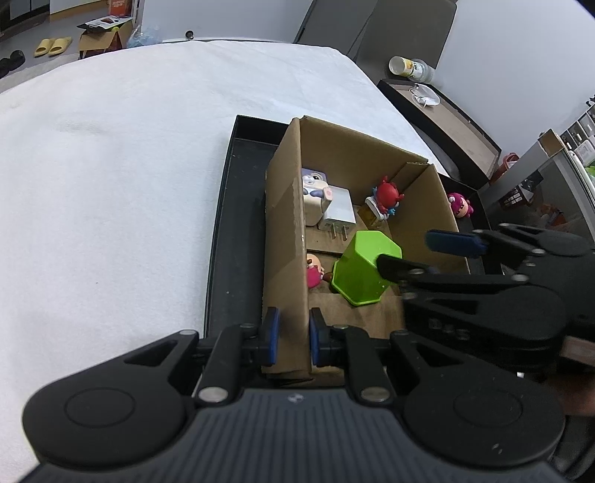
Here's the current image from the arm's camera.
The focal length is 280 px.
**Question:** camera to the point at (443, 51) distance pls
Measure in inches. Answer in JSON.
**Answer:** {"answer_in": 28.6}

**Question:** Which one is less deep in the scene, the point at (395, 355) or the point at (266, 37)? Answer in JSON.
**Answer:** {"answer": "point at (395, 355)"}

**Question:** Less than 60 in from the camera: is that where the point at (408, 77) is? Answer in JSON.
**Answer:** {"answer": true}

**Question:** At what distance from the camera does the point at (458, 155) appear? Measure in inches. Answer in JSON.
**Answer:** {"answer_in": 20.3}

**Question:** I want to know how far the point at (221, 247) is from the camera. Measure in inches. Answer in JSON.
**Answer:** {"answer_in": 9.6}

